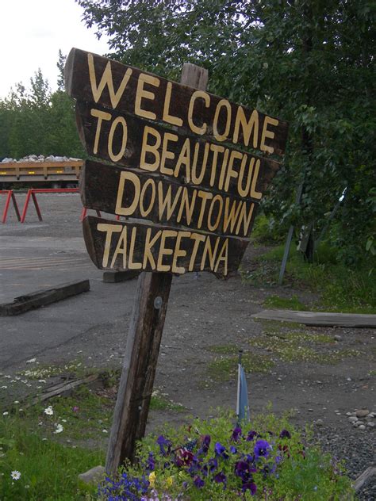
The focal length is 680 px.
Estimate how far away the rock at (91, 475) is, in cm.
392.6
